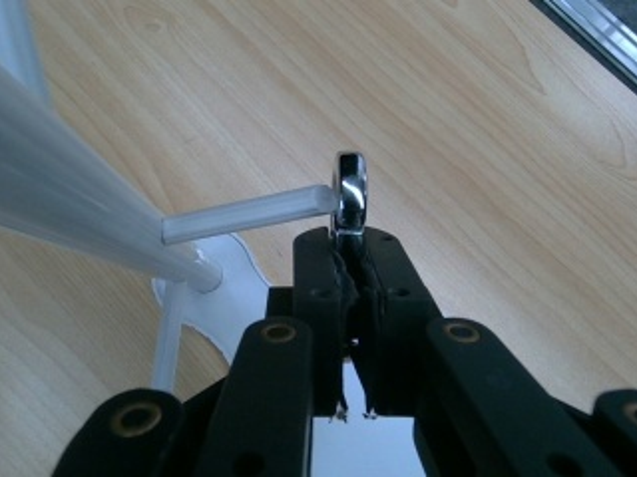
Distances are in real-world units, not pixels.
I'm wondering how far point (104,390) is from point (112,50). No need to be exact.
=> 8 in
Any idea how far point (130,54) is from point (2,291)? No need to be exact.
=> 7 in
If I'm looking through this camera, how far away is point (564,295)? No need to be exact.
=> 11 in
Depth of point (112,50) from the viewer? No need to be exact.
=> 11 in
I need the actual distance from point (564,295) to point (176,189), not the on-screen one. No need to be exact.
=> 10 in
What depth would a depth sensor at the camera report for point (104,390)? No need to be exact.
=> 9 in
